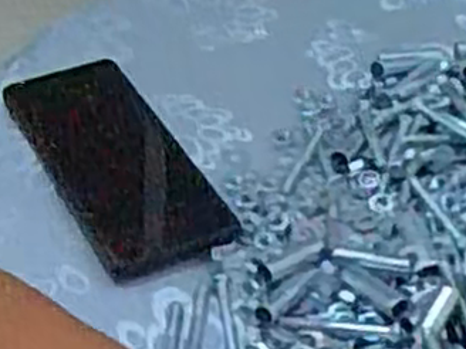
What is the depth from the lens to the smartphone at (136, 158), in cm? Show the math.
Edges: (62, 70), (183, 264)
Physical size across the view ≈ 12.9 cm
Size in pixels = √((183 − 62)² + (264 − 70)²) = 229 px
Focal length ≈ 1000 px
Distance = focal length × physical size ÷ size in pixels = 1000 × 12.9 ÷ 229 = 56.3 cm
